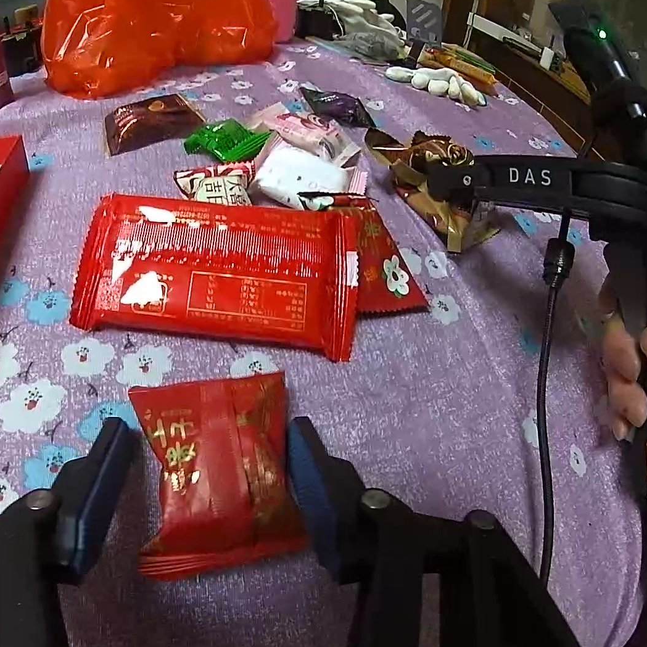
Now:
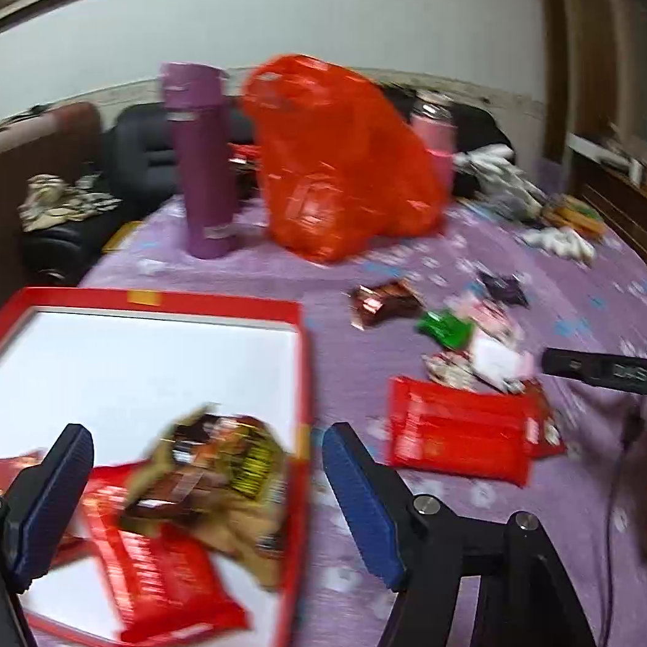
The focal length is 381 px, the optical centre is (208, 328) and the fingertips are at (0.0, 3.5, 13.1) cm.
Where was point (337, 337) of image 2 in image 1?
[71, 170]
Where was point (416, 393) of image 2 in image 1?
[132, 214]
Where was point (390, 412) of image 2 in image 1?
[88, 244]
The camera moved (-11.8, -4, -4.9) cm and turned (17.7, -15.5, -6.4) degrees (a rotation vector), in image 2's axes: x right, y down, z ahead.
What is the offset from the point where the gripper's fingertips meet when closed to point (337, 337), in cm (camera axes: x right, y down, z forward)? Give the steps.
Match in image 1: (71, 170)
Lens distortion: too large to triangulate
Estimated depth ≈ 29.3 cm
Right of the camera ≈ 10.3 cm
Down from the camera ≈ 0.8 cm
From the fingertips = (right, down, depth) − fingertips = (10.3, 0.8, 29.3) − (0.0, 3.5, 13.1) = (10.3, -2.7, 16.2) cm
Between the fingers? no
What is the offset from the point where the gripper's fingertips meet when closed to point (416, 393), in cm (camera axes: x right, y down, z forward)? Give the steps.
Match in image 1: (132, 214)
Lens distortion: too large to triangulate
Estimated depth ≈ 20.6 cm
Right of the camera ≈ 12.7 cm
Down from the camera ≈ 4.0 cm
From the fingertips = (right, down, depth) − fingertips = (12.7, 4.0, 20.6) − (0.0, 3.5, 13.1) = (12.7, 0.5, 7.5) cm
Between the fingers? no
